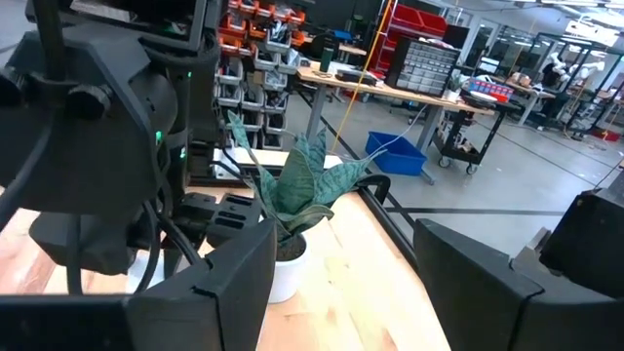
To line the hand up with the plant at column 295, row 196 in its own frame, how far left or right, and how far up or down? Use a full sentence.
The sideways and vertical offset from the gripper's axis to the plant at column 295, row 196 is 32 mm left and 94 mm down.
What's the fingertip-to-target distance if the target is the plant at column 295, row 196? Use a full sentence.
The distance separating the plant at column 295, row 196 from the fingertips is 258 mm.
